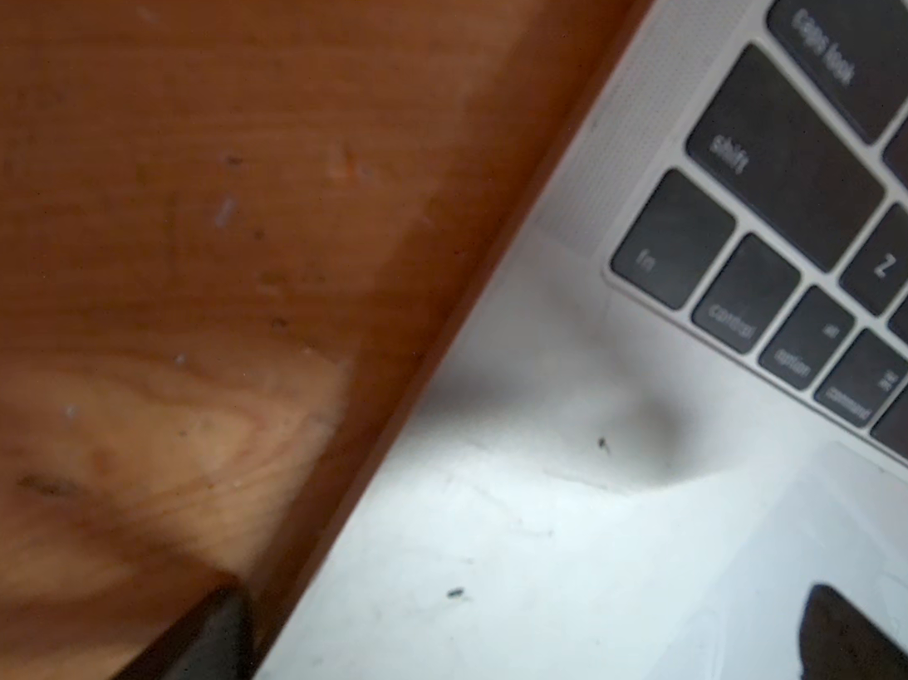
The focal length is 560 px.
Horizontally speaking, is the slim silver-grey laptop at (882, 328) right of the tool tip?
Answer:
Yes.
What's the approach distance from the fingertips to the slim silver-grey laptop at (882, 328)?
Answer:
33 millimetres.
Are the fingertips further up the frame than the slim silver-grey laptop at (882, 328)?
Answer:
No.
